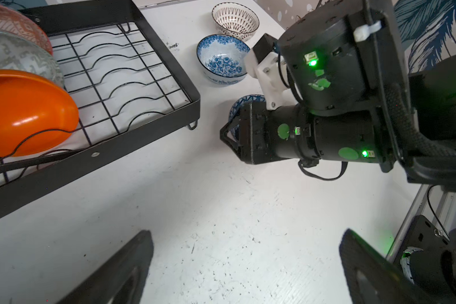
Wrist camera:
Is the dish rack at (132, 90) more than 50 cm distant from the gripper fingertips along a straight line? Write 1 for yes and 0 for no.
0
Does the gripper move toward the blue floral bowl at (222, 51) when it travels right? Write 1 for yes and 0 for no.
0
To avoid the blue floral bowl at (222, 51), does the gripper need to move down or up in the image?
down
